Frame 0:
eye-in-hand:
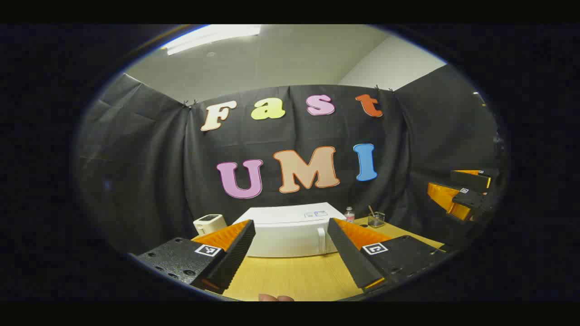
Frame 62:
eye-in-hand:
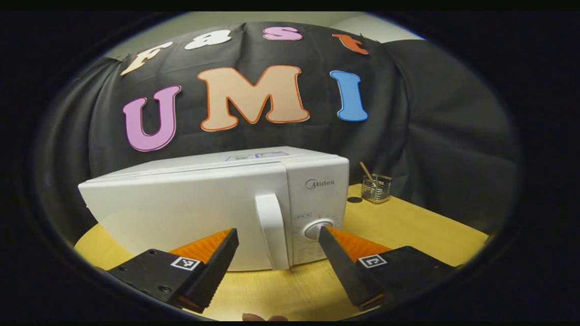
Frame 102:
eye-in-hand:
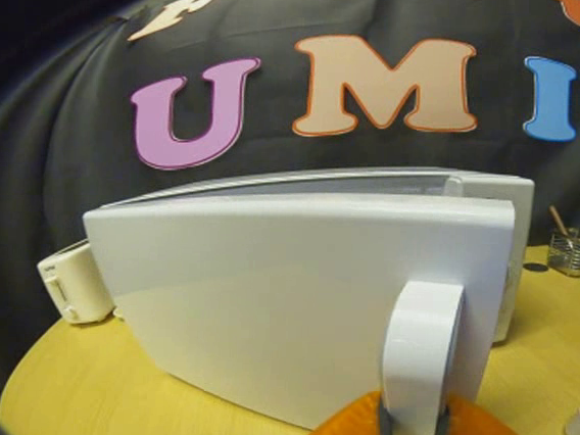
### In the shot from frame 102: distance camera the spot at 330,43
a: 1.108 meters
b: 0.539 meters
b

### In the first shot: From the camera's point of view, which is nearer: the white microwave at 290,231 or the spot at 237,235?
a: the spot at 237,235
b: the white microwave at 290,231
a

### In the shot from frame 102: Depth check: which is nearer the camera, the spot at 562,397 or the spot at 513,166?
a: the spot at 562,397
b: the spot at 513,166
a

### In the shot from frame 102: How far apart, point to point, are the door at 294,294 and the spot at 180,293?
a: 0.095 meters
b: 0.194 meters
a

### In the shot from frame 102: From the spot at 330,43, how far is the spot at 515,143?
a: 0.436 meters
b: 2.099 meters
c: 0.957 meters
a

